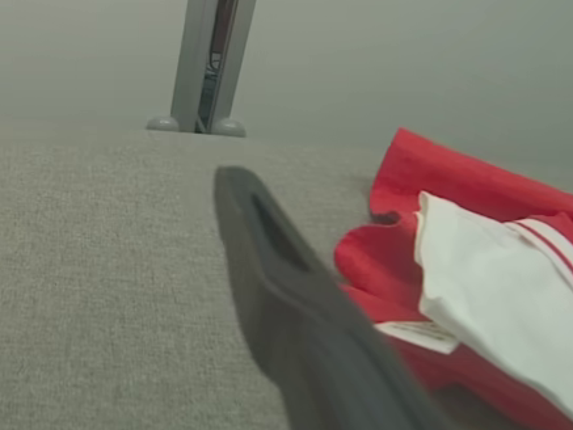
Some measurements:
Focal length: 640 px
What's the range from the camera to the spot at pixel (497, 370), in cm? 25.1 cm
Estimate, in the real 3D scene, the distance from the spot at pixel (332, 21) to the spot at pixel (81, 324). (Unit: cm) 52.5 cm
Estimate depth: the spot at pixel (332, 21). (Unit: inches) 27.5 in
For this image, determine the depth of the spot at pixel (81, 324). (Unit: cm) 25.3 cm
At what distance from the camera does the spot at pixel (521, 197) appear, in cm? 38.8 cm
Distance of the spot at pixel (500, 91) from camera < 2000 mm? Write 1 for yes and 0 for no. 1
